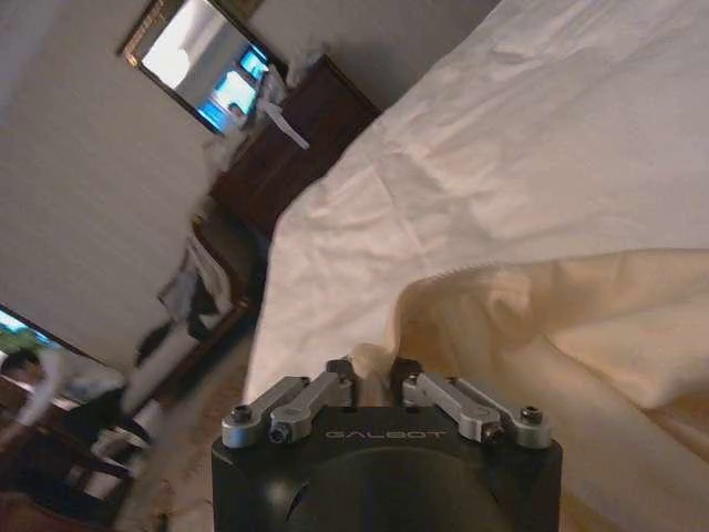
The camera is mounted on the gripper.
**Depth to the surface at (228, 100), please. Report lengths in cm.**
I'd estimate 313 cm.

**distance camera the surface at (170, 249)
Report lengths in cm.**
362 cm, roughly.

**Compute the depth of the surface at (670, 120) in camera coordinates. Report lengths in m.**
0.40 m, roughly.

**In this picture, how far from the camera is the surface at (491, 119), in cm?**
About 72 cm from the camera.

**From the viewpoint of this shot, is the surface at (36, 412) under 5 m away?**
Yes.

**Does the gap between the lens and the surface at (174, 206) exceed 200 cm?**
Yes.

